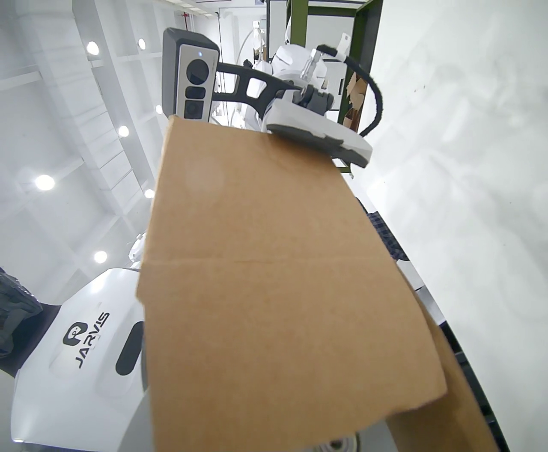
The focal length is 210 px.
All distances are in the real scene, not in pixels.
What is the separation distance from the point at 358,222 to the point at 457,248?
11.13 inches

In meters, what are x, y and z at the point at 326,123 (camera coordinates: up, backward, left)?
(0.051, -0.110, -0.032)

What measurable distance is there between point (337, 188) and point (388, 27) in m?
0.511

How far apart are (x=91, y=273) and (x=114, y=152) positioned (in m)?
2.438

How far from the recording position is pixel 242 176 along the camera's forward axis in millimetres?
81

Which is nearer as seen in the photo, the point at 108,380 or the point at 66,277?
the point at 108,380

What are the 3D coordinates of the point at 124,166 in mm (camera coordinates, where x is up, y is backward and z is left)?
(1086, -4352, 3144)

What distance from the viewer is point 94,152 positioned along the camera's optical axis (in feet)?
12.140

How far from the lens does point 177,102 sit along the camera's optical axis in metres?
0.161

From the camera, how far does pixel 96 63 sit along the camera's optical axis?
12.117 feet

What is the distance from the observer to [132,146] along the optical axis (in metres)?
4.522

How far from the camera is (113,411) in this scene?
22.4cm

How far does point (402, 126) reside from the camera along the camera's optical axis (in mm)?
362

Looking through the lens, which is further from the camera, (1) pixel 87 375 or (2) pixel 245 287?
(1) pixel 87 375

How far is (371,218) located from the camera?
1.993 ft

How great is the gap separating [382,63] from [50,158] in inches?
193.15

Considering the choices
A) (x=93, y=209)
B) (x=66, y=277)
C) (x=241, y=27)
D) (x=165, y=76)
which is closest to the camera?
(x=165, y=76)

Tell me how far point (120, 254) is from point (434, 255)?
522.8 cm

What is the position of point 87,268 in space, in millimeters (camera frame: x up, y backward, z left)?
(-957, -3556, 3293)

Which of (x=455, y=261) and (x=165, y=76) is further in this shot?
(x=455, y=261)

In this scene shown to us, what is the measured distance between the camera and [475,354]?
218mm

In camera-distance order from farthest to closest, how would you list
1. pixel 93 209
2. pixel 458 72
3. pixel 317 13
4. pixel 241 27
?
1. pixel 241 27
2. pixel 93 209
3. pixel 317 13
4. pixel 458 72

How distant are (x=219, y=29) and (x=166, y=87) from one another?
7544 millimetres
